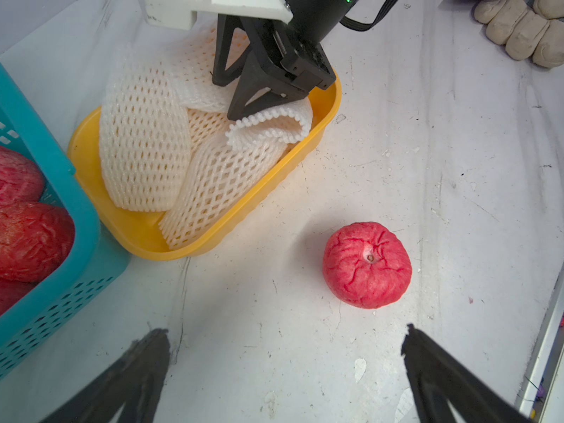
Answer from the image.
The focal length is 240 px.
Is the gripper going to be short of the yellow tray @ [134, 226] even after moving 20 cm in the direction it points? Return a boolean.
false

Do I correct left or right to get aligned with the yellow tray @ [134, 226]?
left

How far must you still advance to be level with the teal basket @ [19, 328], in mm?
29 mm

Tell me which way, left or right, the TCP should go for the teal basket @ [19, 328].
left

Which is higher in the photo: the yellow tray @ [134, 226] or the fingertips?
the yellow tray @ [134, 226]

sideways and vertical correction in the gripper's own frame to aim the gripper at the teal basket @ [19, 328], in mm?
left: 153 mm, then down: 29 mm

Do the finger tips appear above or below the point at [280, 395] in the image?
above

